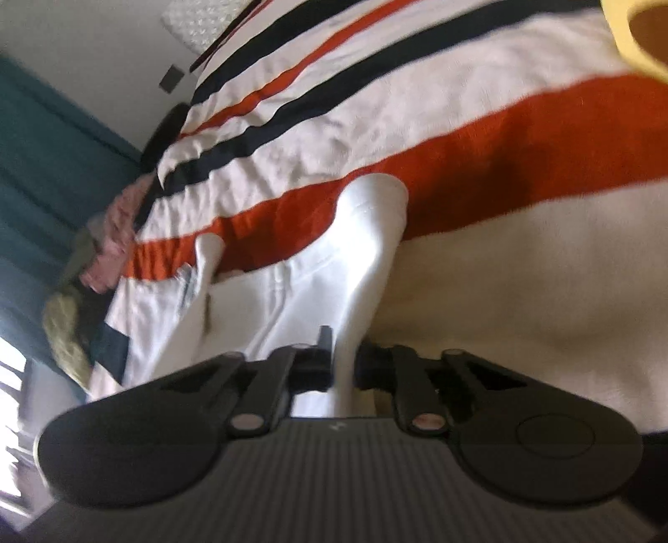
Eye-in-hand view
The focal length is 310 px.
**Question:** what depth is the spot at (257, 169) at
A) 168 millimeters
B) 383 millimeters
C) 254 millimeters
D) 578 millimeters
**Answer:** B) 383 millimeters

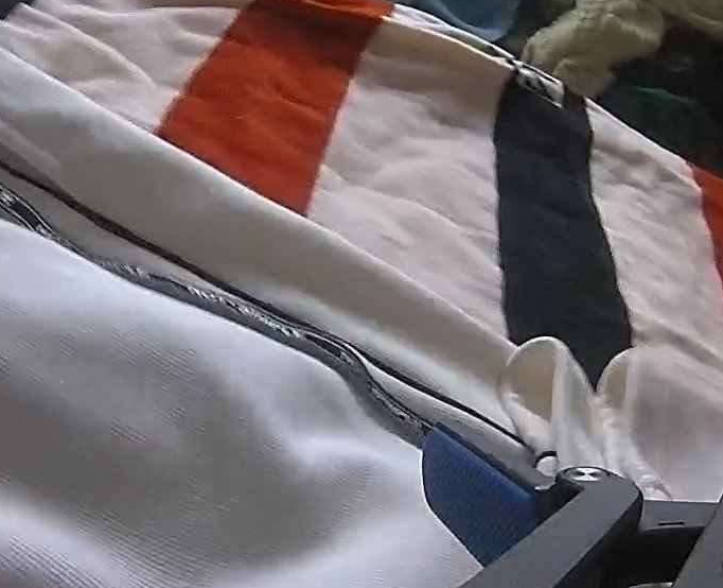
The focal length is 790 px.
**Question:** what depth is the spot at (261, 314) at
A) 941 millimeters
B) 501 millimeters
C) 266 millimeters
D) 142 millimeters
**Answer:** C) 266 millimeters

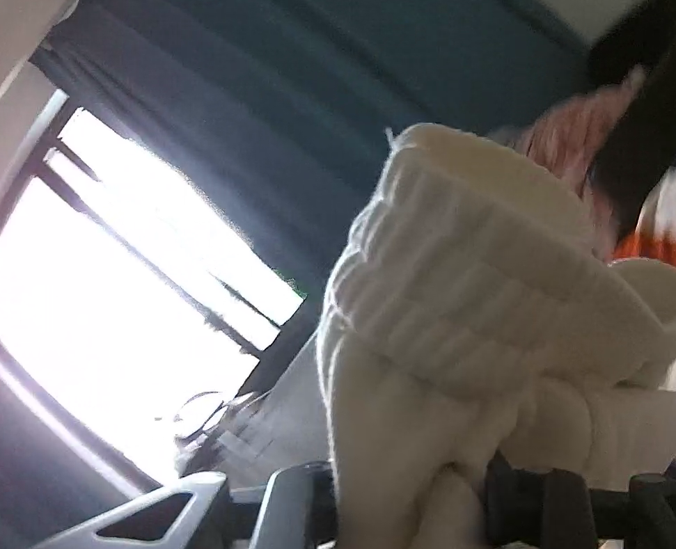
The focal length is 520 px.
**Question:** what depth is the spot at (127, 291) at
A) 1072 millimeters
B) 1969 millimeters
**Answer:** B) 1969 millimeters

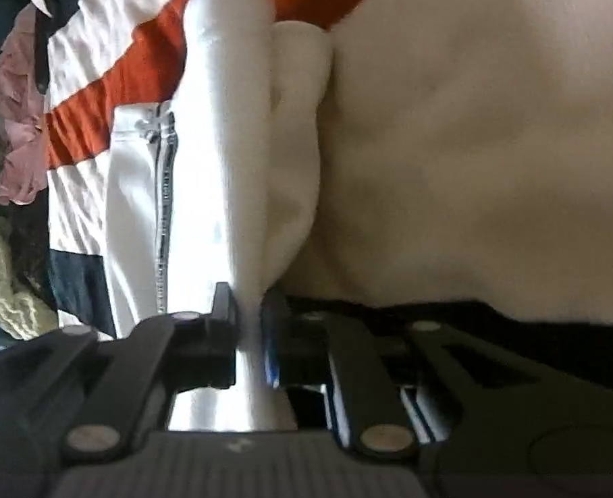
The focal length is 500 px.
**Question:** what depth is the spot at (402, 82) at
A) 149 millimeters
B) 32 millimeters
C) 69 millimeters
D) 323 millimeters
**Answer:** A) 149 millimeters

